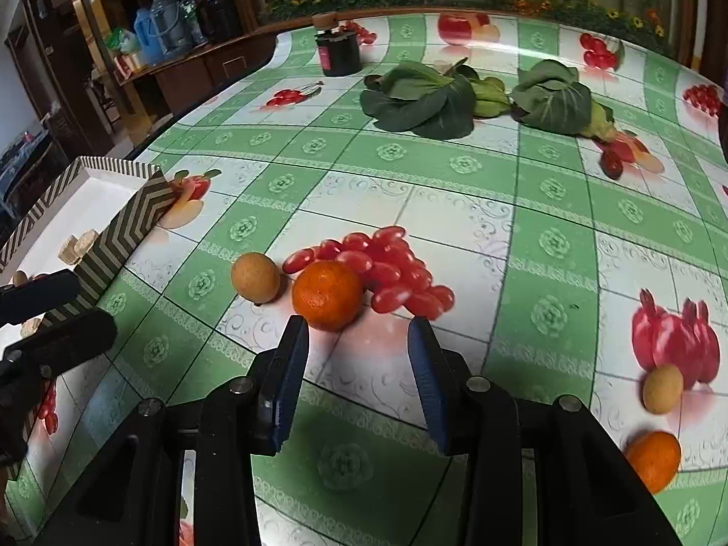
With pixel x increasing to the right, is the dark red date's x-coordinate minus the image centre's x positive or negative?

positive

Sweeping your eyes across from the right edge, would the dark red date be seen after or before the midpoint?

before

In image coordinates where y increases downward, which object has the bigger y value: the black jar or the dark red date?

the dark red date

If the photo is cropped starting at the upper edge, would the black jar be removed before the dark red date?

yes

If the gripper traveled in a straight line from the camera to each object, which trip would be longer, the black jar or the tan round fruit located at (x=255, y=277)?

the black jar

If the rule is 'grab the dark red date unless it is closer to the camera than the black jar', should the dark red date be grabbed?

no

